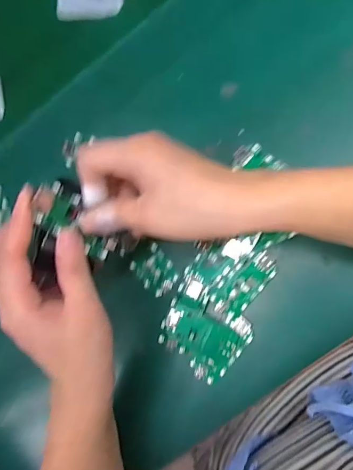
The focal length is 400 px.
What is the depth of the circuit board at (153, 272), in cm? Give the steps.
Edges: (137, 247), (172, 291)
Actual span ~ 5.1 cm
Span in the image = sqrt((172 - 137)**2 + (291 - 247)**2) = 56 px
Depth = focal length * actual span / span in the image = 400 * 5.1 / 56 = 36.4 cm
